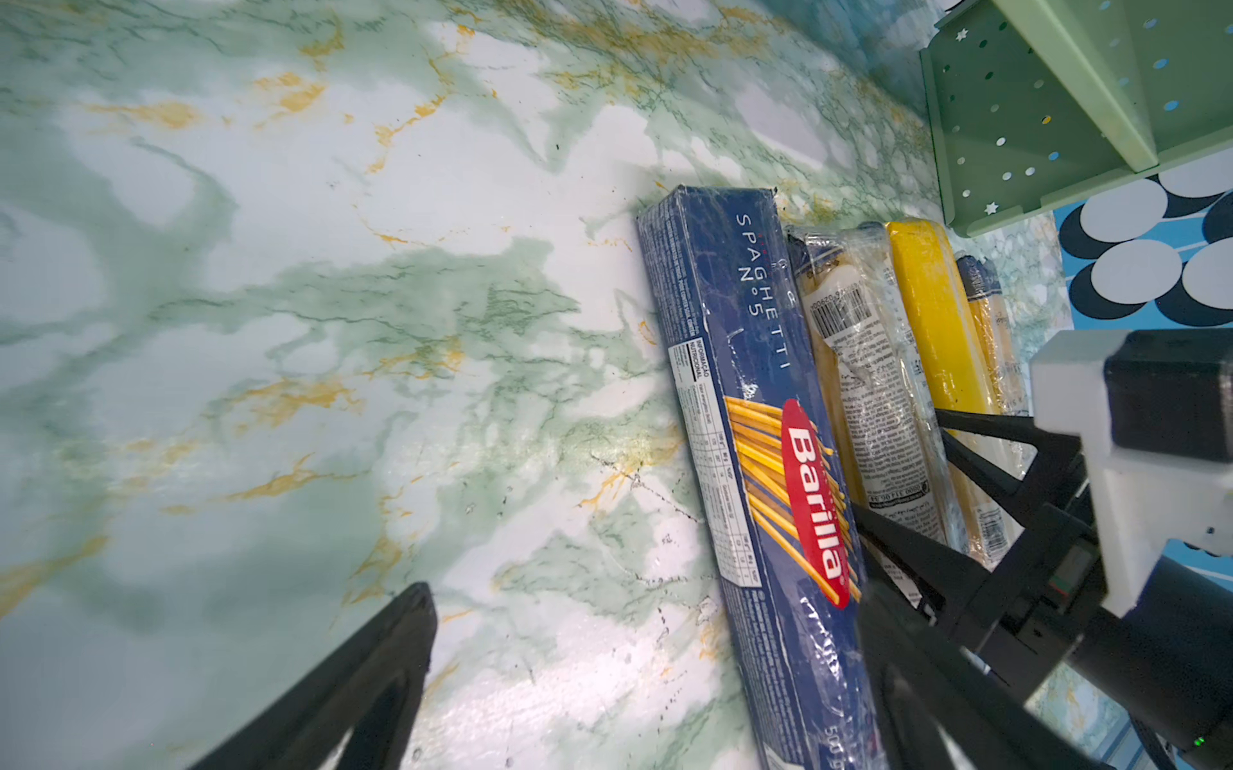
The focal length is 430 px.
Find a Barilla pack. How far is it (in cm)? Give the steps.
Location: (785, 538)
Opposite edges: (702, 495), (838, 463)
Apparent span = √((838 − 702)² + (495 − 463)²) = 140 px
Physical span ≈ 6.1 cm
Depth = focal length × physical span ÷ apparent span = 430 × 6.1 ÷ 140 = 18.7 cm
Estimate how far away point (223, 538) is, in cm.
11.6
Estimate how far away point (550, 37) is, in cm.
19.4
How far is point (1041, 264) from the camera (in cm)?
52.3
